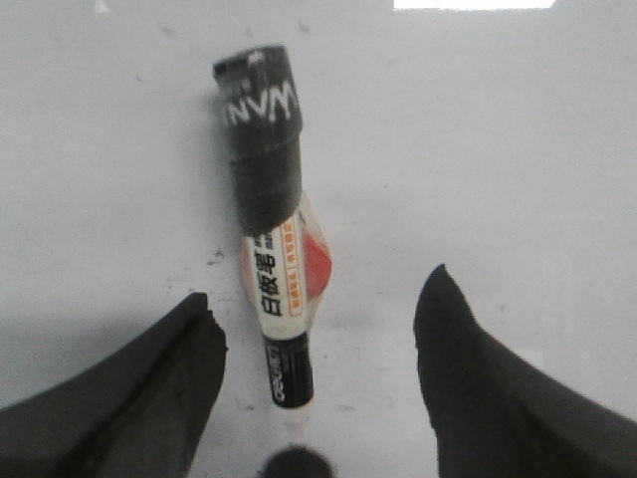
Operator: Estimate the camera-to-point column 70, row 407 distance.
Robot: Approximately 2.7 in
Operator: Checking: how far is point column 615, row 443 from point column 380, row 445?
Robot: Approximately 6.3 in
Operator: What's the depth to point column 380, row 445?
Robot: Approximately 8.0 in
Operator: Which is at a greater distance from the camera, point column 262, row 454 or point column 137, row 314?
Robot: Point column 262, row 454
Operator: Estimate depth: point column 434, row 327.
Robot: Approximately 4.2 in
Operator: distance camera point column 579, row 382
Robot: Approximately 7.4 in
